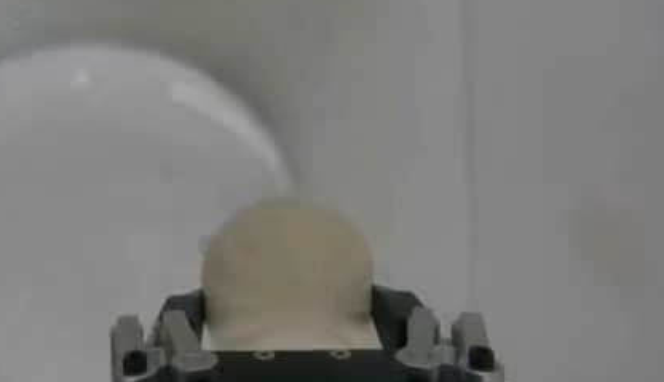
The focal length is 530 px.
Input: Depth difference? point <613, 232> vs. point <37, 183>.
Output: 98 mm.
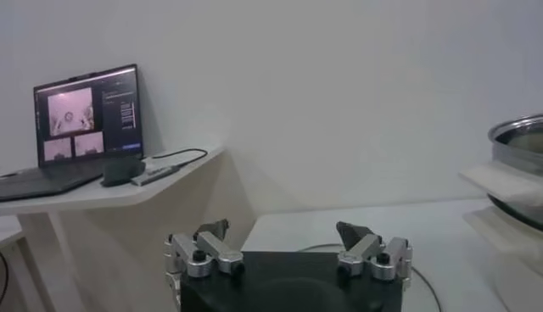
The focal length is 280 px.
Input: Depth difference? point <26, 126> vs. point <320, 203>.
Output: 172 mm.
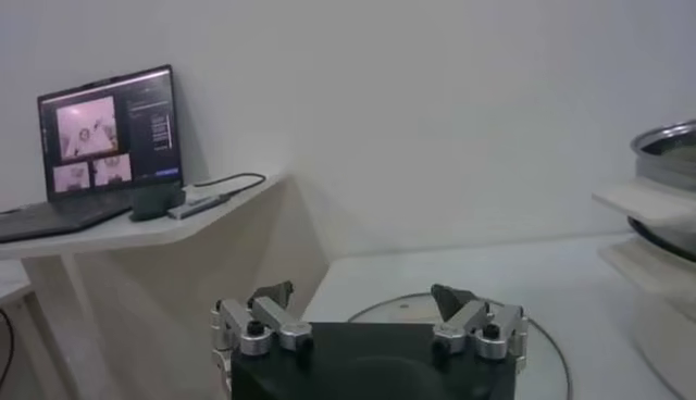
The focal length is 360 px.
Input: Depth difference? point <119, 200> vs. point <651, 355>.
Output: 293 mm.
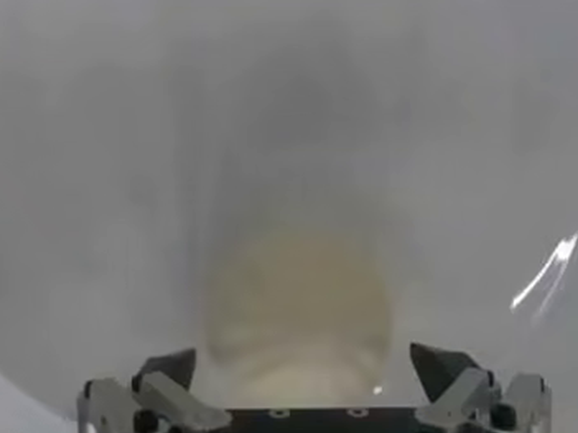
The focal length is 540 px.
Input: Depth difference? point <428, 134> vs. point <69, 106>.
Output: 45 mm.
